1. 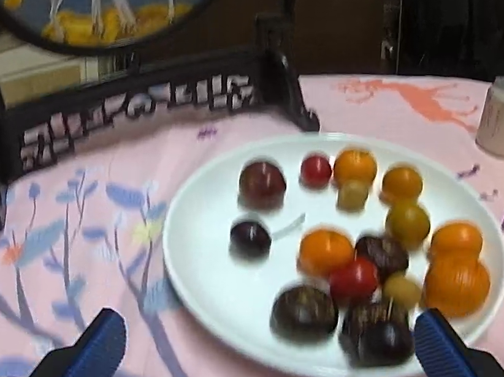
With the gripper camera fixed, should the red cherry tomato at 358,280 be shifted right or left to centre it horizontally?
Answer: left
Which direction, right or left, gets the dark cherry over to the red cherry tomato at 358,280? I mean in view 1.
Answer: right
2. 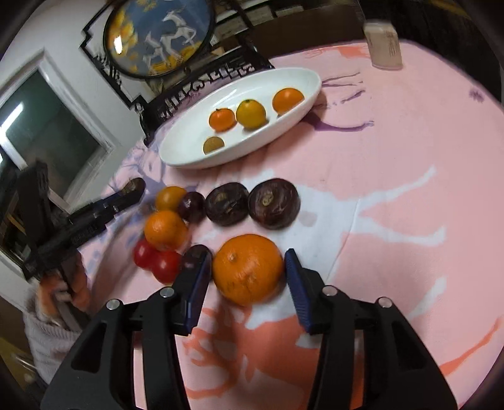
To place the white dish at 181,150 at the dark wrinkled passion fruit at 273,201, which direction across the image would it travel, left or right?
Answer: right
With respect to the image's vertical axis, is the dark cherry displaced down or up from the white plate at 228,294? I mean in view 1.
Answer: up
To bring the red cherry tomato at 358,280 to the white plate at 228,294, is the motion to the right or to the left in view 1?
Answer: left
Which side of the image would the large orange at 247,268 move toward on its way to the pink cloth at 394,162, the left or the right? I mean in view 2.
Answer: right
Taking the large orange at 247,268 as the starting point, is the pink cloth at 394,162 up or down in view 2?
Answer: up
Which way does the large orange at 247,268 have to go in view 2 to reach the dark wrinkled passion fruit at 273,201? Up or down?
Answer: up
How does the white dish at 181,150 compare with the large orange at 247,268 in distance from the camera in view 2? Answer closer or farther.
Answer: farther
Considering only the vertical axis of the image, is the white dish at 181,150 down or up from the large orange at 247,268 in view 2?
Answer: up
